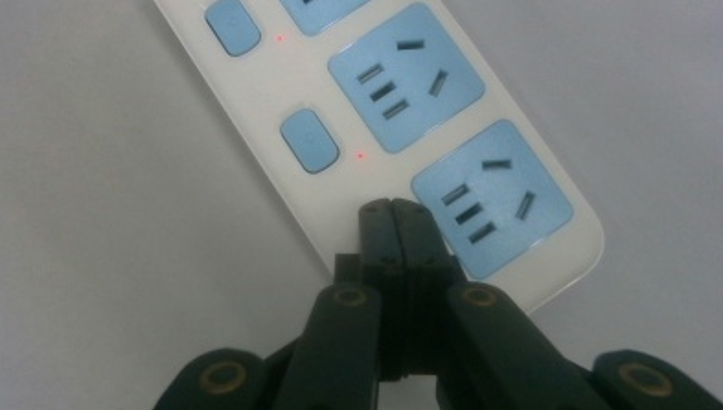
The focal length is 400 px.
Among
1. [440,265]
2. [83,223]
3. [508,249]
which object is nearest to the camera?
[440,265]

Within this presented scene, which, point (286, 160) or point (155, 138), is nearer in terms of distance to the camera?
point (286, 160)

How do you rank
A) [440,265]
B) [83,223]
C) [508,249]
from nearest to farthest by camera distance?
[440,265] < [508,249] < [83,223]

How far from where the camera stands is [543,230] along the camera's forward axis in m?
0.111

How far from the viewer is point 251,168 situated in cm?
14.3

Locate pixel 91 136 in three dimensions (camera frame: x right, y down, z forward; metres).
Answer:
(-0.100, -0.025, 0.145)

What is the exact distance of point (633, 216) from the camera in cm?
14.2

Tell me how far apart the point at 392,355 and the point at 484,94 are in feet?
0.250

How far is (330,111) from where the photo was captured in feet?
0.376

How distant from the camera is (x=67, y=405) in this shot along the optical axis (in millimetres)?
136

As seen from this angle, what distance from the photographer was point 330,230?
0.112 metres

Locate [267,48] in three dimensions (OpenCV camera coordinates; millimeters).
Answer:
(-28, -46, 116)

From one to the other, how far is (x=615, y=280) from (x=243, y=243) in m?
0.131

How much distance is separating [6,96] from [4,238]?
0.053 meters

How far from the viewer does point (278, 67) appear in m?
0.116

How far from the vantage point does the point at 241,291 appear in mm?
140

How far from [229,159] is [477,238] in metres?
0.090

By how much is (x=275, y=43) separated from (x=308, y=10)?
14 millimetres

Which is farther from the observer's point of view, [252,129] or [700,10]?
[700,10]

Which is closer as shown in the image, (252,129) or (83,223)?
(252,129)

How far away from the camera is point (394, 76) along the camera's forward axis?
0.115 m

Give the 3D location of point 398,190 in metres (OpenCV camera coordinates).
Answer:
(0.010, -0.004, 0.112)

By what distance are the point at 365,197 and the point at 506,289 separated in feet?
0.152
